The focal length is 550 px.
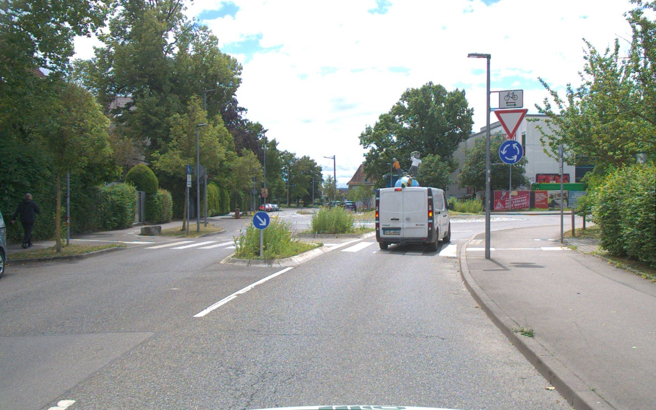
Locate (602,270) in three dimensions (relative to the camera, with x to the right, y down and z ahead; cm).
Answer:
(542, 132, 1111)

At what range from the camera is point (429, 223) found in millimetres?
16521

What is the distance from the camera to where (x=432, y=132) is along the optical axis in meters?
70.9

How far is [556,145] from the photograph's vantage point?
2208 centimetres

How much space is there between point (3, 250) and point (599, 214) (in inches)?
539

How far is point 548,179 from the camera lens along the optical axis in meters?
62.4

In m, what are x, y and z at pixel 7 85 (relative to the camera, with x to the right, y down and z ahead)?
(-12.06, -4.09, 20.43)

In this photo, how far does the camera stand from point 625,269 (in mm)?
11152

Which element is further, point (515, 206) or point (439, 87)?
point (439, 87)

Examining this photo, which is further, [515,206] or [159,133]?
[515,206]

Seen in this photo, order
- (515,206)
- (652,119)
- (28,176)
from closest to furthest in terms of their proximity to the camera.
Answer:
(652,119)
(28,176)
(515,206)

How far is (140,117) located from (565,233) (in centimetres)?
3468

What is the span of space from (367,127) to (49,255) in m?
63.0

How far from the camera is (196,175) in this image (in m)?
28.2

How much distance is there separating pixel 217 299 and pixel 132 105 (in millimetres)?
47992

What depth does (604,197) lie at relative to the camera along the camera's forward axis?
1369 cm

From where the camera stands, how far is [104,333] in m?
6.35

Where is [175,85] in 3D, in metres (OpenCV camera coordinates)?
(-15.80, -11.02, 55.04)

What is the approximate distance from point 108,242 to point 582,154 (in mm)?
18586

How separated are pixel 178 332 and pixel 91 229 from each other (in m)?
22.1

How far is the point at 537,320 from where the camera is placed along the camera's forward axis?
22.2ft

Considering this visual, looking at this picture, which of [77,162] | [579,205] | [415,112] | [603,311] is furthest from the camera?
[415,112]

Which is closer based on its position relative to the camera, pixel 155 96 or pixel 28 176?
pixel 28 176
